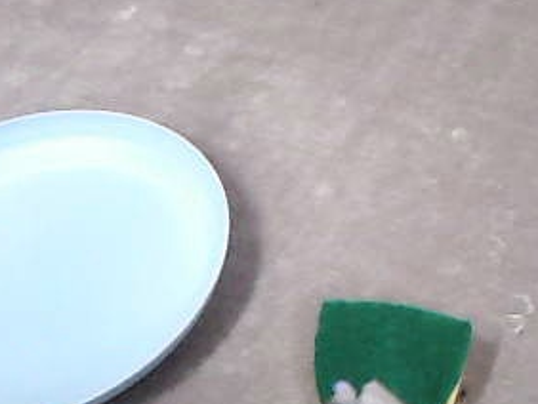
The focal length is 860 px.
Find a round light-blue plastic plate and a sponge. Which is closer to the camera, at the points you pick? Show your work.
Round light-blue plastic plate: pixel (29, 267), depth ≈ 44.0 cm
Sponge: pixel (403, 345), depth ≈ 35.9 cm
Compare the depths: 35.9 < 44.0
Answer: sponge
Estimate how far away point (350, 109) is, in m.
0.51
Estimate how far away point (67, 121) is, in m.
0.48
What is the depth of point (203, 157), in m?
0.45
